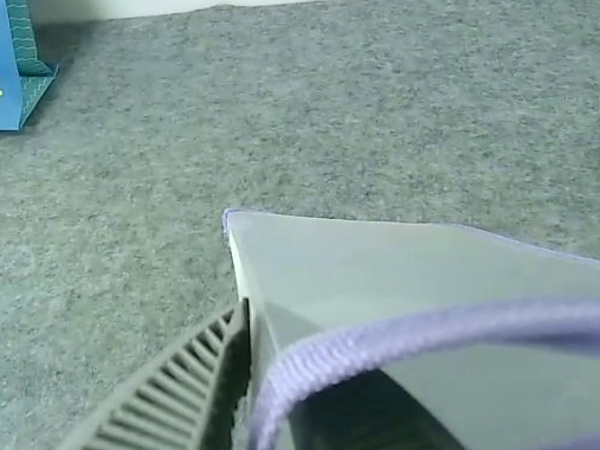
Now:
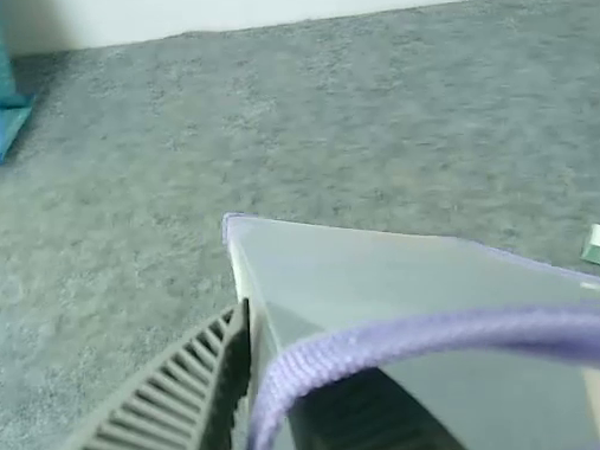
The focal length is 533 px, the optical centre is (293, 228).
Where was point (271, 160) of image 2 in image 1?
[300, 140]
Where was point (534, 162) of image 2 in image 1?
[584, 154]
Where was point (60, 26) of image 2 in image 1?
out of view
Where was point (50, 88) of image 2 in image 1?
[74, 57]
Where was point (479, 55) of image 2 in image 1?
[527, 39]
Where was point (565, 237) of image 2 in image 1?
out of view
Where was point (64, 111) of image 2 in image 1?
[87, 82]
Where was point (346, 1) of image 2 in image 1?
out of view
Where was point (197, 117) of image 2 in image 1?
[223, 93]
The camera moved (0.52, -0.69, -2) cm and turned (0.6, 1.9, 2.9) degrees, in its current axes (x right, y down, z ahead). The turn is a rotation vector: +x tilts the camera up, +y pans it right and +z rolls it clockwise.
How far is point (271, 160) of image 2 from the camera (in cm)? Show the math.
Same point in image 1: (300, 140)
Lens distortion: small
Corrected for the turn = (300, 140) rotated by (-0.6, -1.9, -2.9) degrees = (278, 146)
Parallax in y = 146 - 160 = -14 px
Pixels from centre = 146 - 228 = -82 px
Depth = (focal length * move down - pixels from centre * move ahead) / parallax = (533 * (-0.69) - (-82) * (-2)) / (-14) = (-367.77 - 164) / (-14) = -531.77 / (-14) = 38.0 cm
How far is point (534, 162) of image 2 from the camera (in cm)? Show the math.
Same point in image 1: (584, 154)
Lens distortion: small
Corrected for the turn = (584, 154) rotated by (-0.6, -1.9, -2.9) degrees = (557, 147)
Parallax in x = 557 - 534 = 23 px
Pixels from centre = 557 - 293 = 264 px
Depth = (focal length * move right - pixels from centre * move ahead) / parallax = (533 * 0.52 - 264 * (-2)) / 23 = (277.16 - (-528)) / 23 = 805.16 / 23 = 35.0 cm
